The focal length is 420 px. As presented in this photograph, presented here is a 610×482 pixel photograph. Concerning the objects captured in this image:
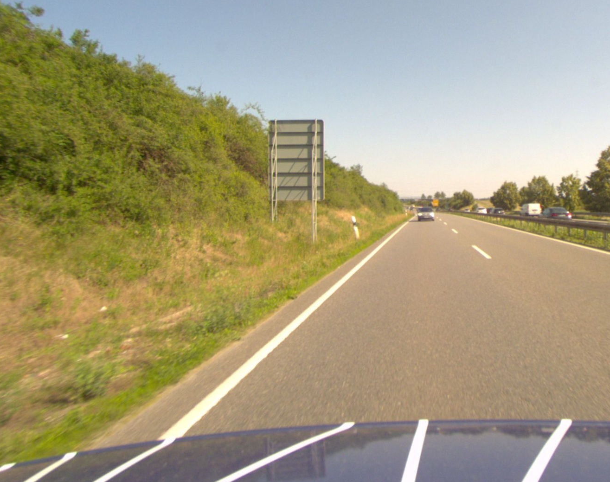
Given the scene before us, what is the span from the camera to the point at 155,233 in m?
11.9

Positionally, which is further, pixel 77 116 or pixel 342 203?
pixel 342 203

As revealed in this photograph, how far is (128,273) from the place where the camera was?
944 cm

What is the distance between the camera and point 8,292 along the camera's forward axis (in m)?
7.54

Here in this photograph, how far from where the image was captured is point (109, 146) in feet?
36.9

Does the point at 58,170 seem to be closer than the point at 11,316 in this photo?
No

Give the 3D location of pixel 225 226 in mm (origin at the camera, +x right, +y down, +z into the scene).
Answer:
(-2381, -523, 15408)

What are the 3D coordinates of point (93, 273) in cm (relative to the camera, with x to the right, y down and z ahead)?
(-349, 53, 889)

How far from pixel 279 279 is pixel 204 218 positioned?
396cm

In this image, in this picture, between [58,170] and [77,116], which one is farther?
[77,116]

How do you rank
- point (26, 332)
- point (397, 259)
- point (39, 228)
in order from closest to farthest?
1. point (26, 332)
2. point (39, 228)
3. point (397, 259)

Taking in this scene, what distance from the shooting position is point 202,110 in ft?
60.5

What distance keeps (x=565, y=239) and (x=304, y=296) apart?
1331 centimetres

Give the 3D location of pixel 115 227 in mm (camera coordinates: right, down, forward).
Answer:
(-4048, -367, 11272)

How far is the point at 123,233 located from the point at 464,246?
36.3ft

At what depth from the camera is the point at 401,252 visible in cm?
1500

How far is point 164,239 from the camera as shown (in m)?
11.6

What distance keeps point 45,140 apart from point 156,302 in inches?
169

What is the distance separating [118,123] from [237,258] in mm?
4455

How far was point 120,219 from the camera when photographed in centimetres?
1169

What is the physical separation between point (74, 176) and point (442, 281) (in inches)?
320

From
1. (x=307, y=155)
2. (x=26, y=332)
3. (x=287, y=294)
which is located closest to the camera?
(x=26, y=332)

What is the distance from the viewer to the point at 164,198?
1302cm
